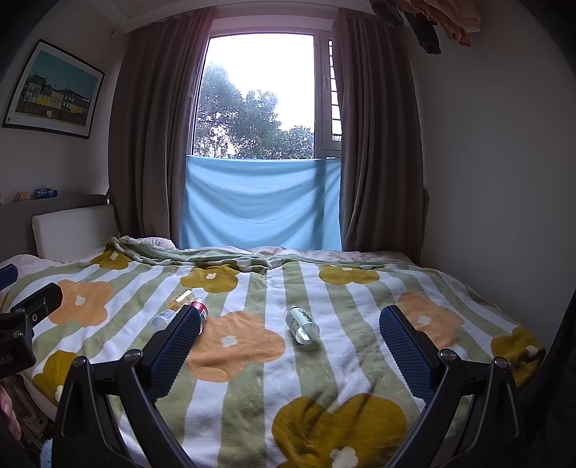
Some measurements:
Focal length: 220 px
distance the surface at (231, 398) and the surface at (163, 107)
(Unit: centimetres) 142.5
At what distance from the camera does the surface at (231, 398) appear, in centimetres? 31.3
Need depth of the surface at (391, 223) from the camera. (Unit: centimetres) 137.1
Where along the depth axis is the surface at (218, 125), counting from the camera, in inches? 49.4
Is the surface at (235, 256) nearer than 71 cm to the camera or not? nope
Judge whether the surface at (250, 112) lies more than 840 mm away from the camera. yep
